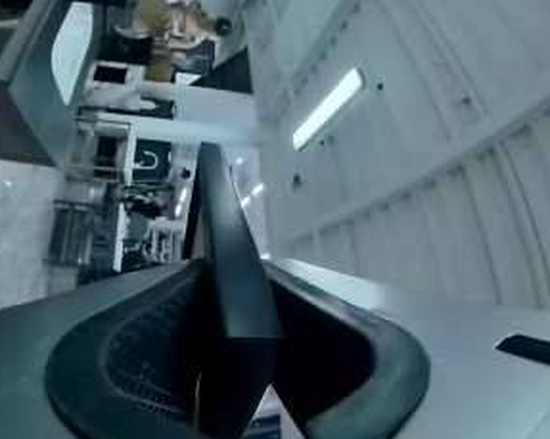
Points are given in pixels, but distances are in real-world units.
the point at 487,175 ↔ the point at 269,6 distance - 4.1 m.
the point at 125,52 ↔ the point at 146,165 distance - 1.9 m.
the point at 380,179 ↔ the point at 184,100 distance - 3.2 m.
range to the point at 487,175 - 1.6 m.
